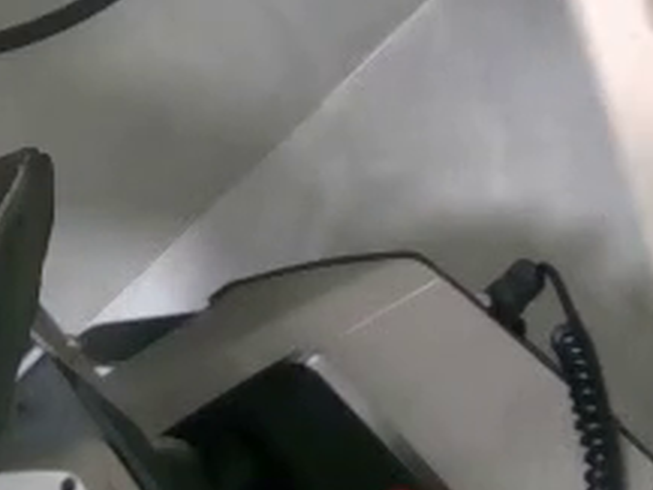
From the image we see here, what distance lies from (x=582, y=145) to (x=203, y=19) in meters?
0.36

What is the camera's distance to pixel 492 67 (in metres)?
0.95

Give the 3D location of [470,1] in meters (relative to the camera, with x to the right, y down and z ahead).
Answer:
(0.148, -0.248, 0.986)

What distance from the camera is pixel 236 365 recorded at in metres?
0.82

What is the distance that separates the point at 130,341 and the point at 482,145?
1.220 ft

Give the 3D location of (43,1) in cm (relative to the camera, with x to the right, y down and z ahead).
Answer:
(-22.5, -19.6, 78.8)

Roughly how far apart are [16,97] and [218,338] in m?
0.26

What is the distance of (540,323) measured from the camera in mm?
821

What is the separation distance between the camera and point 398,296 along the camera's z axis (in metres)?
0.83

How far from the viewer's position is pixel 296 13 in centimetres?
93.7

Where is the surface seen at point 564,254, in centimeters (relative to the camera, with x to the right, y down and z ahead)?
(20.7, 0.7, 85.0)

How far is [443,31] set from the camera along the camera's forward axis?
988 mm

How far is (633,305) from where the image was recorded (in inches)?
31.73

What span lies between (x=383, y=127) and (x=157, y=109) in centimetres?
22.2

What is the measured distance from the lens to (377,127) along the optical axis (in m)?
0.98

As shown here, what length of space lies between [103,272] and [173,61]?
0.24m

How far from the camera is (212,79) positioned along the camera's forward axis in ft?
3.06

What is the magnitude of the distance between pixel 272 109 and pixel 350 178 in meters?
0.11
